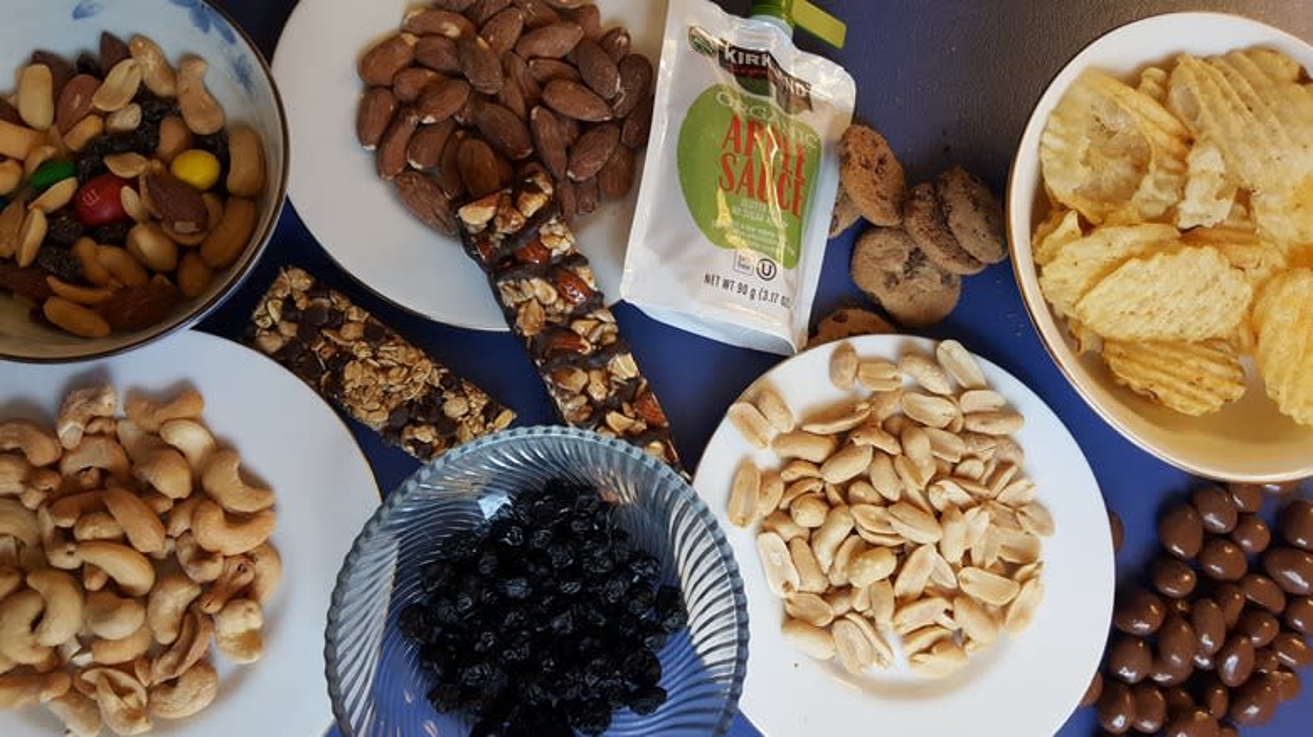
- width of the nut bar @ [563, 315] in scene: 34 millimetres
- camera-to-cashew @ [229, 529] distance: 480 millimetres
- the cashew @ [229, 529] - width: 14 millimetres
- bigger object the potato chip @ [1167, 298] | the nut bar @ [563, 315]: the nut bar
